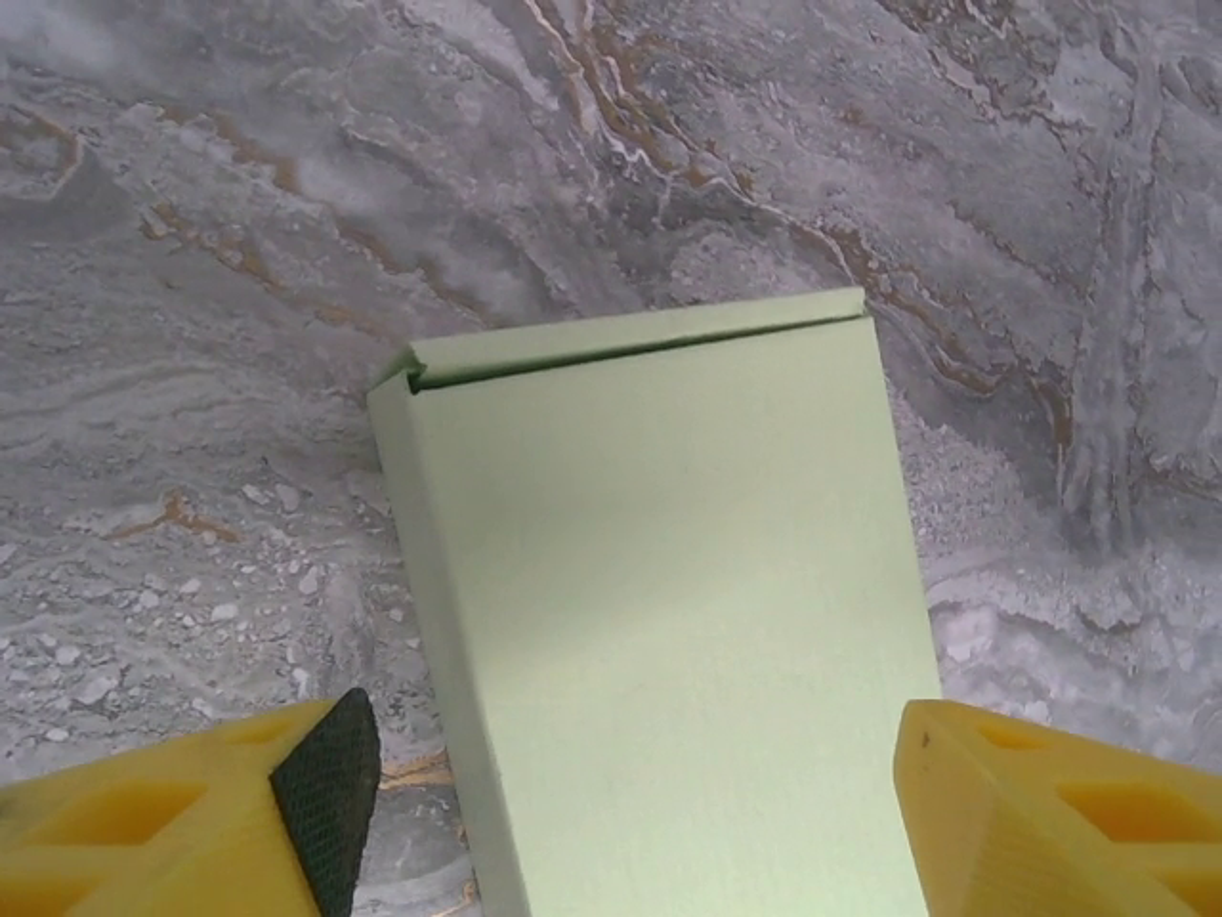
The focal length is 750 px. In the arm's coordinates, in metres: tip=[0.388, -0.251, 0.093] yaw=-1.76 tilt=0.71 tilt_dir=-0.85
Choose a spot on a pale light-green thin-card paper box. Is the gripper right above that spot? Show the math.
Pale light-green thin-card paper box: at (652, 507)
Going straight down, the gripper lands at: (534, 691)
Error right in the picture ~ 0.022 m
Error up in the picture ~ 0.030 m
Picture right, in the arm's axes = (cos(yaw), sin(yaw)) = (cos(-1.76), sin(-1.76)) = (-0.188, -0.982)
Picture up, in the arm's axes = (-sin(yaw), cos(yaw)) = (0.982, -0.188)
Move = error right * picture right + error up * picture up = 0.022 * (-0.188, -0.982) + 0.030 * (0.982, -0.188) = (0.025, -0.027) m
New position = tip + move = (0.388, -0.251) + (0.025, -0.027) = (0.413, -0.278) m
Distance to move = sqrt(0.025**2 + (-0.027)**2) = 0.037 m
Lined up (within 0.02 m)? 0.037 >= 0.02, so no
